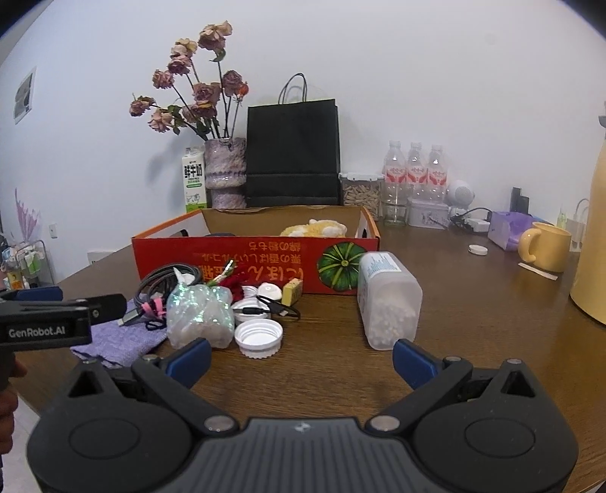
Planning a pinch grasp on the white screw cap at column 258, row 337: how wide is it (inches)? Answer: About 1.6 in.
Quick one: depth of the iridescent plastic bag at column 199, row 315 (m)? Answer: About 0.217 m.
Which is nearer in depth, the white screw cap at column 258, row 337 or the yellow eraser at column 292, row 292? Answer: The white screw cap.
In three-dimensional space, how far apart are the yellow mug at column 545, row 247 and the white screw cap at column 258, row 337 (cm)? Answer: About 53.4 cm.
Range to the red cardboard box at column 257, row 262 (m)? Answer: About 0.331 m.
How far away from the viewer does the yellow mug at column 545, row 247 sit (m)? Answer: About 0.389 m.
